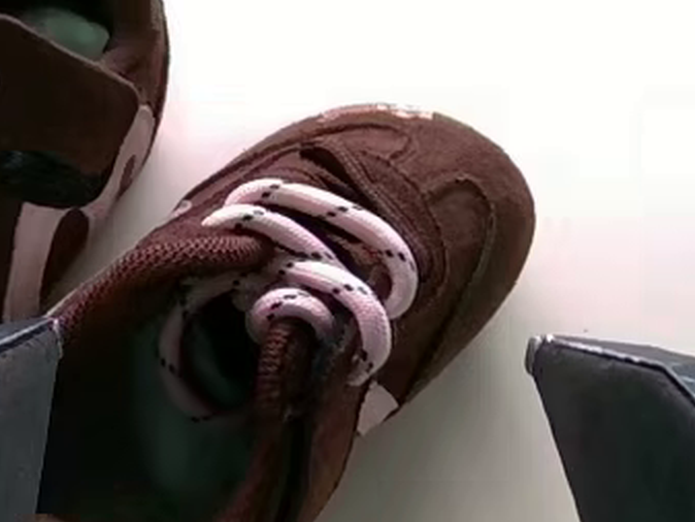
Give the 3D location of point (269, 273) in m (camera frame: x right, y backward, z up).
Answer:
(-0.012, -0.128, -0.002)

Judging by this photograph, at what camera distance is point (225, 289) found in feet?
0.43

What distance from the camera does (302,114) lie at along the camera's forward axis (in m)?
0.23

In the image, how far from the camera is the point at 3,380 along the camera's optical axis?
0.248 ft

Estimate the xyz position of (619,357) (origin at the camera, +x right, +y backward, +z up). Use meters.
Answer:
(0.028, -0.089, -0.010)

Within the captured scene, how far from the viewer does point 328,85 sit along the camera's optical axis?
235mm

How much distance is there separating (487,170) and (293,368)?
0.240 feet

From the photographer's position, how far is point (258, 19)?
240 mm

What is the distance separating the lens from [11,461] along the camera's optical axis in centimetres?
7.6

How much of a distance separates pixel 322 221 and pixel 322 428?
0.03 metres

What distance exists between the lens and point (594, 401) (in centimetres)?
9.2

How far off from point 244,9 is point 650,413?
0.626 feet

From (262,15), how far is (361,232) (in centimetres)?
12.6

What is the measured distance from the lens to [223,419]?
0.14m

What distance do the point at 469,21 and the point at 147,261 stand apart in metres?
0.17

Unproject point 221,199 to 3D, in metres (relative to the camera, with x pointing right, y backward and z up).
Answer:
(-0.022, -0.140, 0.011)

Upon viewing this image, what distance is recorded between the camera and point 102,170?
171 mm
